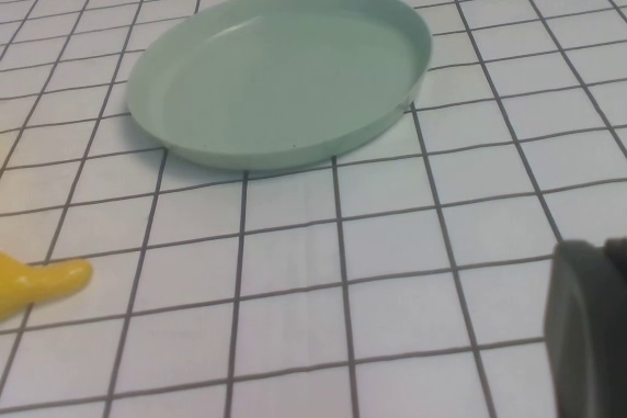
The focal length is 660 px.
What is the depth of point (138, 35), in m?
0.499
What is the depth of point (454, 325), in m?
0.283
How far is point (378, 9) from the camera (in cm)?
45.9
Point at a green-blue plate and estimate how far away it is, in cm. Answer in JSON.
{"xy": [275, 78], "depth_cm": 43.0}
